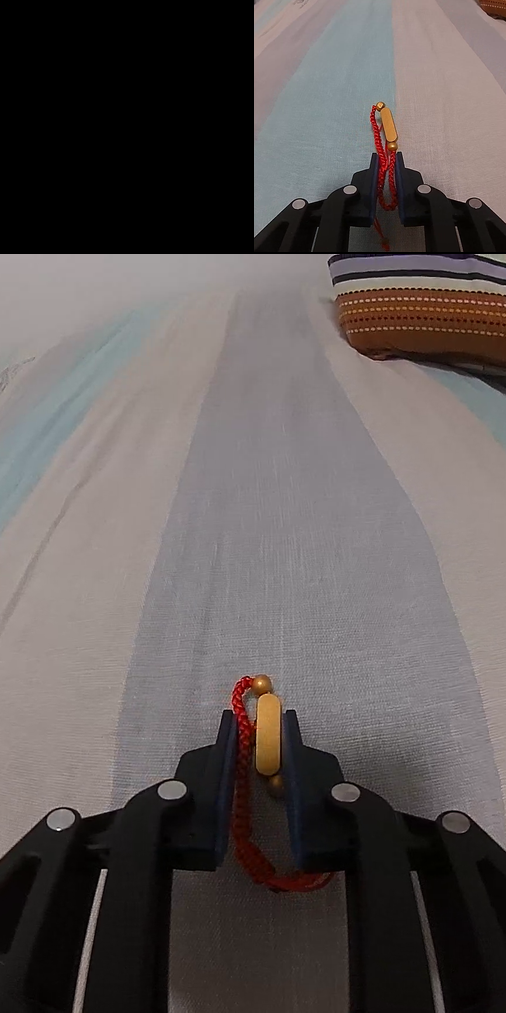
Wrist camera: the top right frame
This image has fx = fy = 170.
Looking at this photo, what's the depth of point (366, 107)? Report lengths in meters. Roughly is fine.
It's about 0.17 meters away.
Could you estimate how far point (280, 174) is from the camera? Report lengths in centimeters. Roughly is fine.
13 centimeters from the camera.
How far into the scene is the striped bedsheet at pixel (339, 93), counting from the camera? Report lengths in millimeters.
179 millimeters.
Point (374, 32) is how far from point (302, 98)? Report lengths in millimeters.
Looks like 185 millimeters.
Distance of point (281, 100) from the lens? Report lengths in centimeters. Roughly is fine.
The camera is 18 centimeters from point (281, 100).
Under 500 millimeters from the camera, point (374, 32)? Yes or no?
yes
